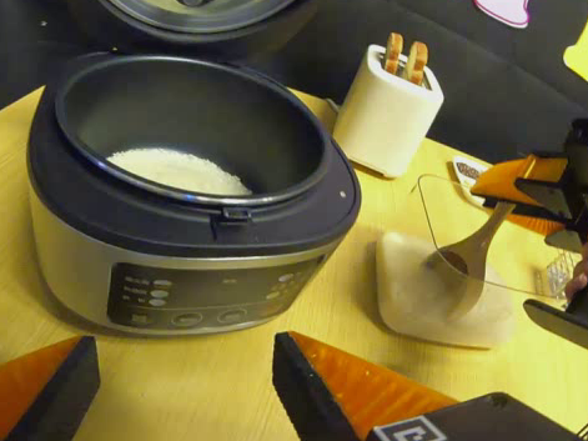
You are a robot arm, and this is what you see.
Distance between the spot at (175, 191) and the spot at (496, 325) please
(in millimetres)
approx. 353 mm
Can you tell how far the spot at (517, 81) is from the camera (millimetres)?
approx. 771 mm
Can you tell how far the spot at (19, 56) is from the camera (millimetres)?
approx. 659 mm
